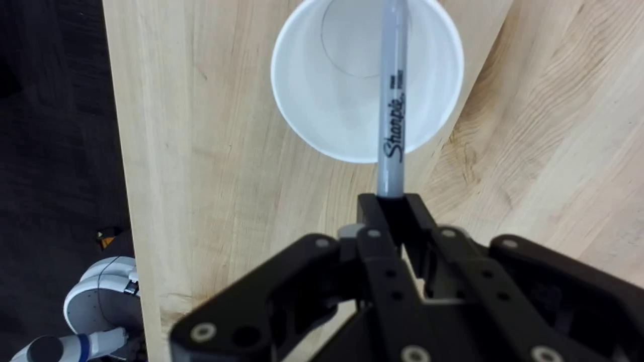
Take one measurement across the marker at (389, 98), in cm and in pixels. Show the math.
Physical span ≈ 1.1 cm
Opposite edges: (380, 98), (405, 99)
Span in the image = √((405 - 380)² + (99 - 98)²) = 25 px
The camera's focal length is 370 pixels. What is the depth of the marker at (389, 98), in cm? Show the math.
Distance from the camera = focal length · physical span / span in the image = 370 · 1.1 / 25 = 16.3 cm
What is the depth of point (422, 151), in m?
0.310
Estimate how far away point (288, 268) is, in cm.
10.6
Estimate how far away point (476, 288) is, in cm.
9.2
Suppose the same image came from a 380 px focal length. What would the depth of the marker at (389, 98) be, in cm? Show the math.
Distance from the camera = focal length · physical span / span in the image = 380 · 1.1 / 25 = 16.7 cm
